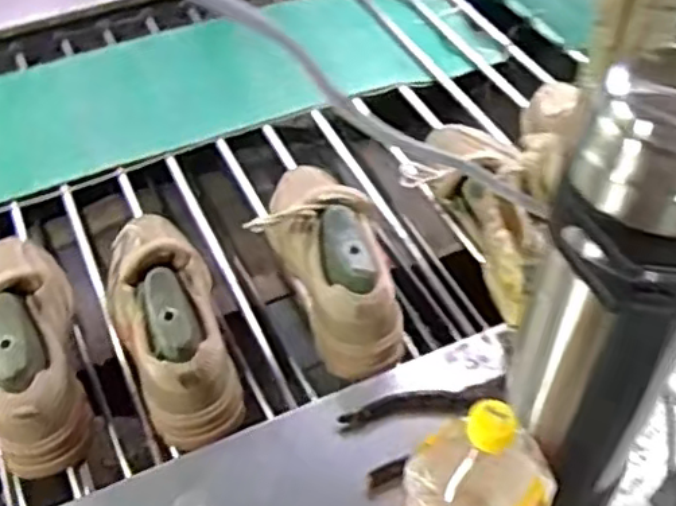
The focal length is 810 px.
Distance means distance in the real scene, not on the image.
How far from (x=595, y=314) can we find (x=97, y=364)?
101.0 cm

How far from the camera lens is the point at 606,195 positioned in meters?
0.470

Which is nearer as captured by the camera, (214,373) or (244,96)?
(214,373)

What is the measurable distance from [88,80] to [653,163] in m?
1.074

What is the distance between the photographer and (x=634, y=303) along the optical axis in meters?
0.465

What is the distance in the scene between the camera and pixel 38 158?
4.018 feet

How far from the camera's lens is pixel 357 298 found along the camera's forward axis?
0.767 m

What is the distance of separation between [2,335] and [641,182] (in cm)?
56.6

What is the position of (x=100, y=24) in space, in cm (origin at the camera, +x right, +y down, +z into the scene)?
(-42.2, -40.5, 142.7)

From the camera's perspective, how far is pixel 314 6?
4.704ft

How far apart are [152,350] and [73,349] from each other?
0.670 metres

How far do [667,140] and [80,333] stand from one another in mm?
1105

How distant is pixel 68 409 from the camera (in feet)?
2.497

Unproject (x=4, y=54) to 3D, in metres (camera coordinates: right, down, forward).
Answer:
(-0.570, -0.339, 1.370)

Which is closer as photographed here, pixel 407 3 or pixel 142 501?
pixel 142 501

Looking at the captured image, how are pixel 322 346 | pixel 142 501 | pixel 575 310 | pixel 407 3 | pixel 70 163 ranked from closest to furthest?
pixel 575 310
pixel 142 501
pixel 322 346
pixel 70 163
pixel 407 3

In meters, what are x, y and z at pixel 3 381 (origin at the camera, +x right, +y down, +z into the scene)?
(-0.299, 0.115, 0.709)

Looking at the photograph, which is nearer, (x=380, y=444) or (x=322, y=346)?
(x=380, y=444)

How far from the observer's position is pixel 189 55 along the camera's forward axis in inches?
53.11

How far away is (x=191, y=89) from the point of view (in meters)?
1.332

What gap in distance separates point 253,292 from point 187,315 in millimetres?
608

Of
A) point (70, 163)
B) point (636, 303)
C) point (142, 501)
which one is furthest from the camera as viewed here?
point (70, 163)

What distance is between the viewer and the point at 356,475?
2.383ft
